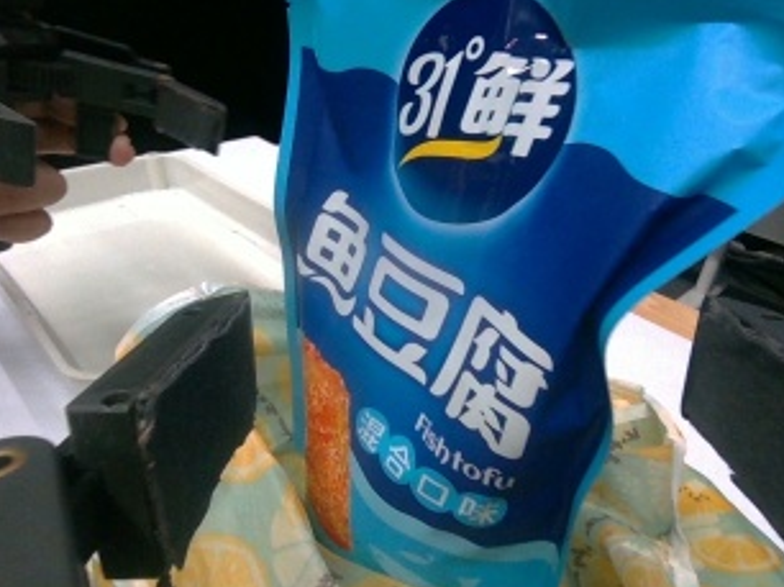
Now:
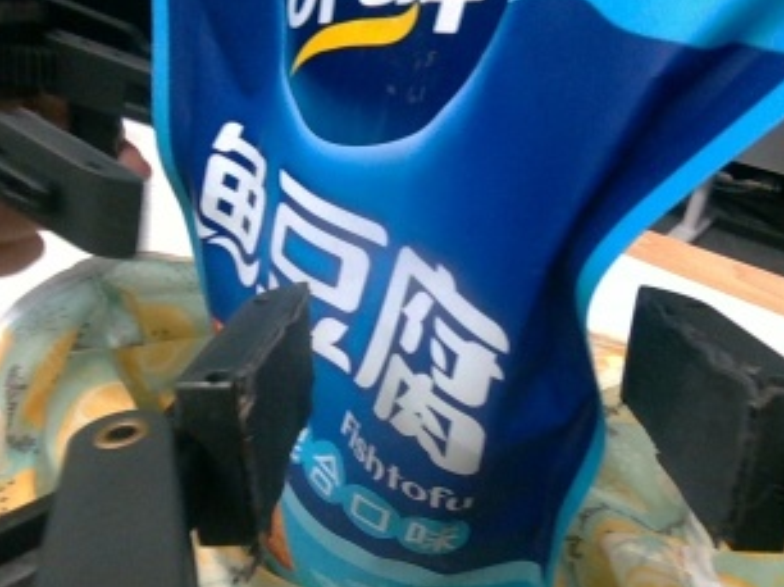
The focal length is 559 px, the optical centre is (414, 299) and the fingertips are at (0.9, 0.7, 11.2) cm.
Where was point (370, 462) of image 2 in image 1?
[439, 450]
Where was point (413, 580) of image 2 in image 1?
[457, 551]
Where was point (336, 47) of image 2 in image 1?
[439, 155]
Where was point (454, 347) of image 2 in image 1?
[513, 366]
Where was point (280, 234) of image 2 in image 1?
[379, 279]
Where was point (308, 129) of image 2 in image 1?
[410, 207]
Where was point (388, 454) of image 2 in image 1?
[454, 443]
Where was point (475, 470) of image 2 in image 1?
[519, 456]
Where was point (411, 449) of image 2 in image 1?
[474, 439]
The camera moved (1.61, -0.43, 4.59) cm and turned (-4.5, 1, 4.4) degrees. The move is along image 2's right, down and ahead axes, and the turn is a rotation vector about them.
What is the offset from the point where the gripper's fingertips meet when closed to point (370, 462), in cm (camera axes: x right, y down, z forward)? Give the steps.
Same point in image 1: (439, 450)
Lens distortion: small
Without the rotation = (439, 450) rotated by (4.5, -1, -4.4) degrees = (439, 402)
Disparity in x = 439 − 370 = 69 px
Pixels from centre = 439 − 414 = 25 px
Depth = (focal length × move right − pixels from centre × move ahead) / disparity = (559 × 1.61 − 25 × 4.59) / 69 = (899.99 − 114.75) / 69 = 785.24 / 69 = 11.4 cm
Right of the camera = (x − centre x) × depth / focal length = (370 − 414) × 11.4 / 559 = -0.9 cm
Down from the camera = (y − centre y) × depth / focal length = (462 − 299) × 11.4 / 559 = 3.3 cm
Offset = (right, down, depth) − fingertips = (-0.9, 3.3, 11.4) − (0.9, 0.7, 11.2) = (-1.8, 2.6, 0.2) cm
Between the fingers? no
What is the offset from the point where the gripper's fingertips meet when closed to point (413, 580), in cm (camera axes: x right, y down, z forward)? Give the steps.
Same point in image 1: (457, 551)
Lens distortion: small
Without the rotation = (457, 551) rotated by (4.5, -1, -4.4) degrees = (463, 496)
Disparity in y = 496 − 580 = -84 px
Pixels from centre = 496 − 299 = 197 px
Depth = (focal length × move down − pixels from centre × move ahead) / disparity = (559 × (-0.43) − 197 × 4.59) / (-84) = (-240.37 − 904.23) / (-84) = -1144.6 / (-84) = 13.6 cm
Right of the camera = (x − centre x) × depth / focal length = (413 − 414) × 13.6 / 559 = 0.0 cm
Down from the camera = (y − centre y) × depth / focal length = (580 − 299) × 13.6 / 559 = 6.8 cm
Offset = (right, down, depth) − fingertips = (0.0, 6.8, 13.6) − (0.9, 0.7, 11.2) = (-0.9, 6.1, 2.4) cm
Between the fingers? no
